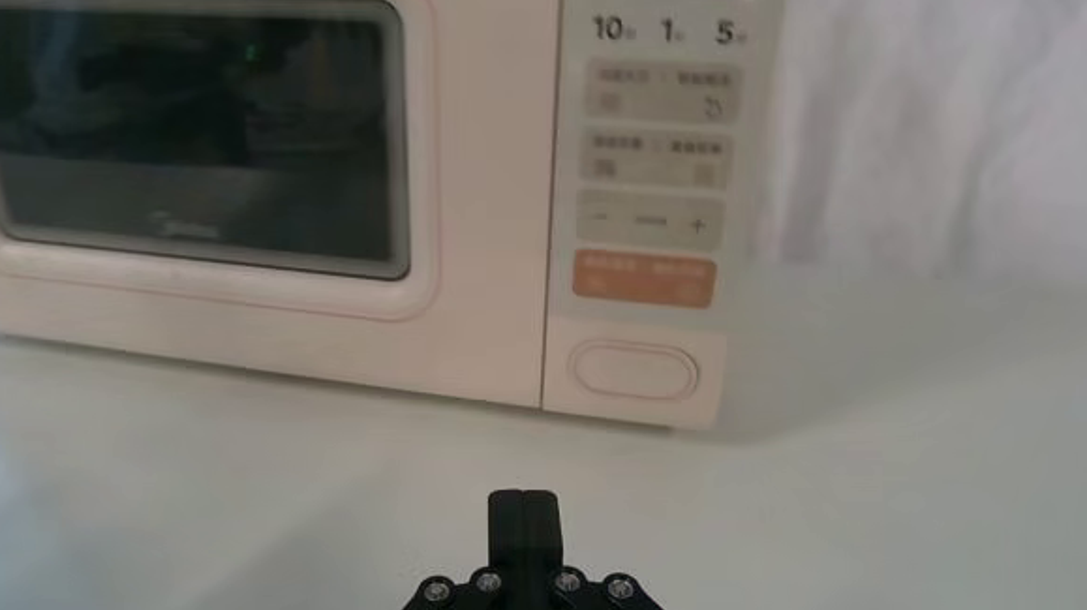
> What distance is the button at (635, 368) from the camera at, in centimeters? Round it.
Looks like 33 cm.
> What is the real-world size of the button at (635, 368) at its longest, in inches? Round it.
Around 2 in long.
